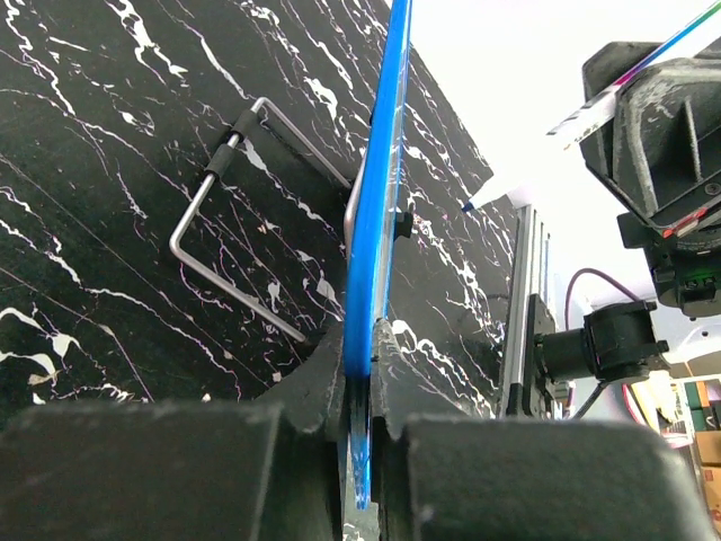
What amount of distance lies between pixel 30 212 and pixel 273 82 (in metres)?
0.212

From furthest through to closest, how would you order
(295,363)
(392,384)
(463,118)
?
(463,118) → (295,363) → (392,384)

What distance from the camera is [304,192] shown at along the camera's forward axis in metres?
0.340

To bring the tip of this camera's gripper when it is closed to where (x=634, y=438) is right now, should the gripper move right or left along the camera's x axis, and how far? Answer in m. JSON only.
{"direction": "right", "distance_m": 0.023}

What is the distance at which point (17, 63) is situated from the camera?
210 mm

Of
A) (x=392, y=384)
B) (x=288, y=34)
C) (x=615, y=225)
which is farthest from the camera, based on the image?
(x=615, y=225)

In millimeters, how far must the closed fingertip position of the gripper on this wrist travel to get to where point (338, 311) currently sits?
182

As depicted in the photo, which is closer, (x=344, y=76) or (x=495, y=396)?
(x=344, y=76)

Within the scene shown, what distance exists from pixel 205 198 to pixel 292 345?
10.7cm

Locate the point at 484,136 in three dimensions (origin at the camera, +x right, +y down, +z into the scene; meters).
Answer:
(0.192, -0.215, 0.685)

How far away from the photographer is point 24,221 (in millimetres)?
194

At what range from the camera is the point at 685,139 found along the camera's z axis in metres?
0.176

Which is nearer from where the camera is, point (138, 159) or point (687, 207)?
point (687, 207)

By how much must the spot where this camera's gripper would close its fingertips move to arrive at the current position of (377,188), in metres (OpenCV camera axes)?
(0.006, -0.039, -0.048)

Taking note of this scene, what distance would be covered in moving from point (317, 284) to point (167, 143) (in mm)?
134

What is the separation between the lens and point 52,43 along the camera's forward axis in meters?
0.226

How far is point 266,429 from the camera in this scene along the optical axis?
41 millimetres

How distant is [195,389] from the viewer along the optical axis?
23.0cm

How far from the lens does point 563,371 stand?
55.4cm

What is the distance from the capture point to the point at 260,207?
301mm

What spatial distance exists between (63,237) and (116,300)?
37mm

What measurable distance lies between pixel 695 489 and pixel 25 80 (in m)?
0.282

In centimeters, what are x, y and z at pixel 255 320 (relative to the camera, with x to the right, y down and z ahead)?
(-6.6, 2.8, 27.1)

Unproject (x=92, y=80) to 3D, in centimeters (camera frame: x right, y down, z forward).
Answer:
(-14.7, -10.6, 23.7)

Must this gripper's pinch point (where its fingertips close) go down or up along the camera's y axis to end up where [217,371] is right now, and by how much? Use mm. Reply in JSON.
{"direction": "down", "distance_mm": 34}

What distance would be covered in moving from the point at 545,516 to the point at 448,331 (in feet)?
1.385
